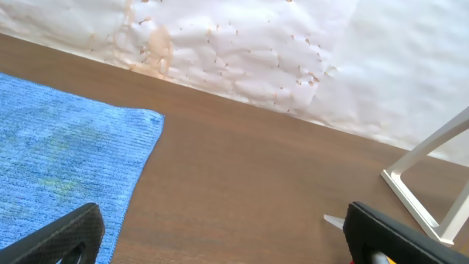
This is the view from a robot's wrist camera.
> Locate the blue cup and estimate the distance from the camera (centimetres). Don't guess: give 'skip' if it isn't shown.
skip
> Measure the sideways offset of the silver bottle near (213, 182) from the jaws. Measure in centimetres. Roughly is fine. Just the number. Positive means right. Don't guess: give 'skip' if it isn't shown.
skip
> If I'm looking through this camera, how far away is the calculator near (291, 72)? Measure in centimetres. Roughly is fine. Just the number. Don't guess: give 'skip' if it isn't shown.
skip
